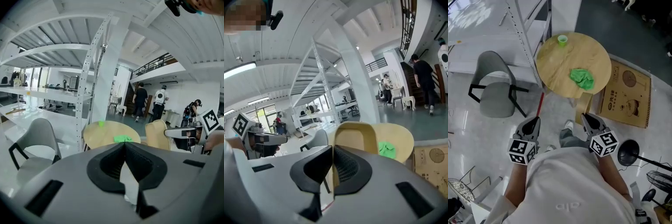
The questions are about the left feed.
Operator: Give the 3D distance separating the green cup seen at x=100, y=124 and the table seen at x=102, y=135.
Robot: About 0.6 feet
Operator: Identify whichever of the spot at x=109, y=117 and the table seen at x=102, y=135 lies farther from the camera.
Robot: The spot at x=109, y=117
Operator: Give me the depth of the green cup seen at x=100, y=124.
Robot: About 2.6 feet
